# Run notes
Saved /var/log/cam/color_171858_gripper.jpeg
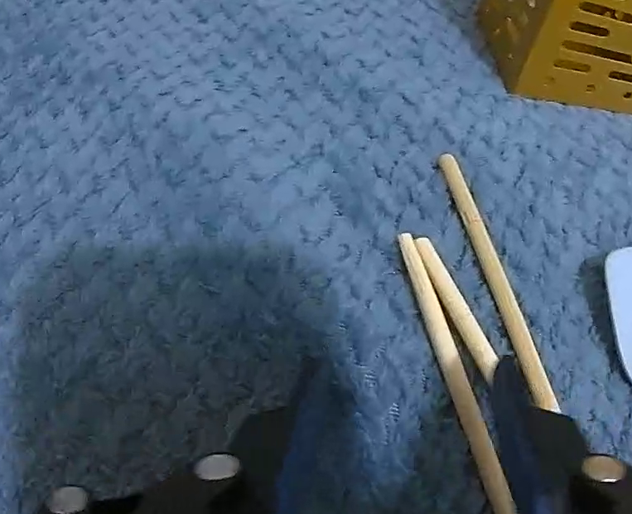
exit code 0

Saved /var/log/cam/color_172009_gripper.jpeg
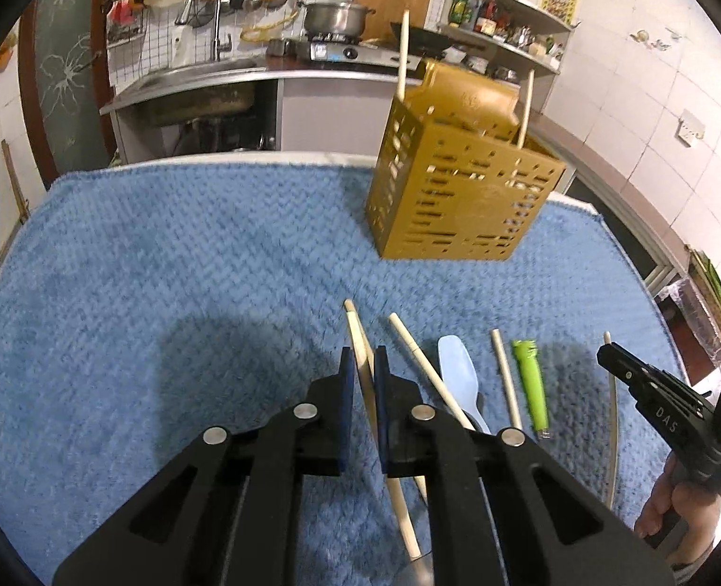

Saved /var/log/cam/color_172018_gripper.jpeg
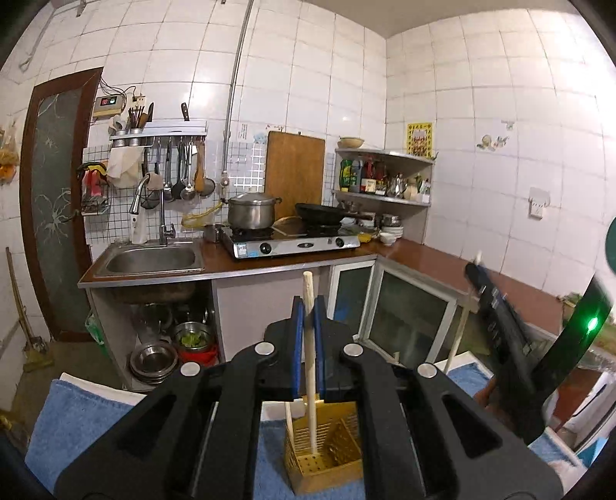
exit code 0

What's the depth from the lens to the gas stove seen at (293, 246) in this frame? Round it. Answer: ~1.15 meters
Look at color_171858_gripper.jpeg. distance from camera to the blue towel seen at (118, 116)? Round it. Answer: ~0.19 meters
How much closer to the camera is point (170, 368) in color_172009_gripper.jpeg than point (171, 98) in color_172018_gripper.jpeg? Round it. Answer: 0.88 meters
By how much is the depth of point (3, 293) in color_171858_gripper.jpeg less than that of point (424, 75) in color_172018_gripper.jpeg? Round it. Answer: 1.26 meters
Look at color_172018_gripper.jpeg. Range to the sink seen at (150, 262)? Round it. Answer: ~0.94 meters
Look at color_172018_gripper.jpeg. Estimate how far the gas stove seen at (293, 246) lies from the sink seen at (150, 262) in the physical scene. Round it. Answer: ~0.70 meters
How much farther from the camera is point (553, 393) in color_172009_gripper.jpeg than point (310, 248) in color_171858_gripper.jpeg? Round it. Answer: 0.04 meters
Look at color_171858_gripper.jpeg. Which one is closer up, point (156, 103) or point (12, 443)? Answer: point (12, 443)
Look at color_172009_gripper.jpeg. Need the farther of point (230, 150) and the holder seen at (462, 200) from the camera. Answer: point (230, 150)
